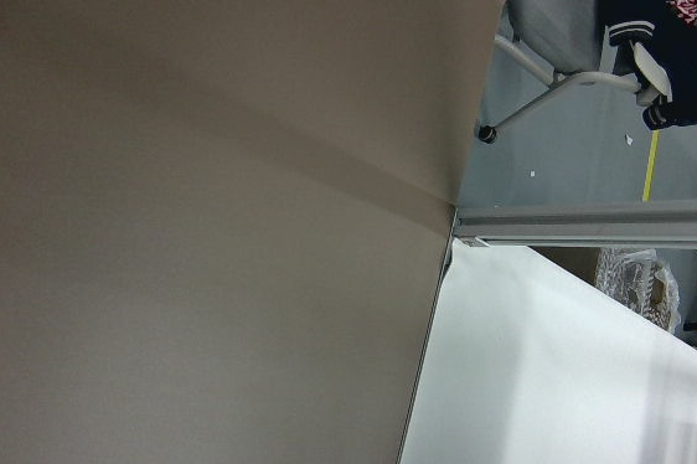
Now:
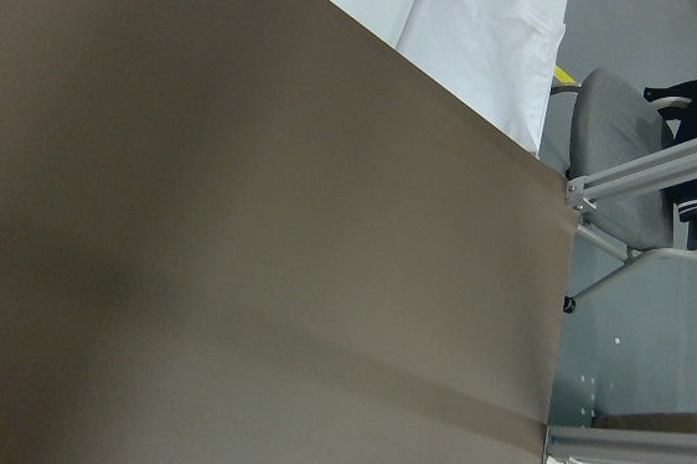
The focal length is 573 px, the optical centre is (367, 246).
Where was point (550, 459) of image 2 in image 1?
[455, 241]
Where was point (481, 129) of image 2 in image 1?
out of view
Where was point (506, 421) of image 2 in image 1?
[413, 197]
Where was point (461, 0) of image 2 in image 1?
out of view
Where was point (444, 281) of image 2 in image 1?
[351, 31]
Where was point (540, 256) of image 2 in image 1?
[464, 22]
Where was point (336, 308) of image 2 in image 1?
[212, 41]
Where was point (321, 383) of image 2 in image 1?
[194, 130]
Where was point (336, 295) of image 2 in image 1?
[212, 25]
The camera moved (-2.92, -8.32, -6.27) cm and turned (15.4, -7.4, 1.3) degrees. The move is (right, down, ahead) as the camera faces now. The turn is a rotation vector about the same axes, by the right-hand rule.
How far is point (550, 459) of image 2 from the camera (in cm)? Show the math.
Match in image 1: (455, 241)
Lens distortion: small
Without the rotation = (455, 241) rotated by (-15.4, 7.4, -1.3) degrees = (539, 398)
Shift in y = 398 - 459 = -61 px
Pixels from centre = 398 - 246 = 152 px
Depth = (focal length * move down - pixels from centre * move ahead) / shift = (573 * (-8.32) - 152 * (-6.27)) / (-61) = (-4767.36 - (-953.04)) / (-61) = -3814.32 / (-61) = 62.5 cm
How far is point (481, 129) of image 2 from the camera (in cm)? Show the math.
Match in image 1: out of view, so can't triangulate
Estimated depth ~ 66.7 cm
